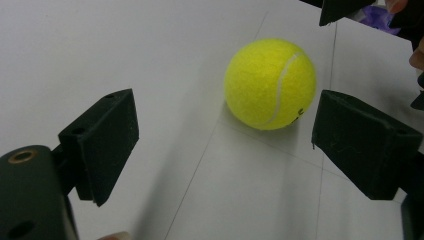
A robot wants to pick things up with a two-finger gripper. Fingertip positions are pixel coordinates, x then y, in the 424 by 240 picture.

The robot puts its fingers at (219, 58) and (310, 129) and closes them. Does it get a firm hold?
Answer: Yes

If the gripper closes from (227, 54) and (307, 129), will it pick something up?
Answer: Yes

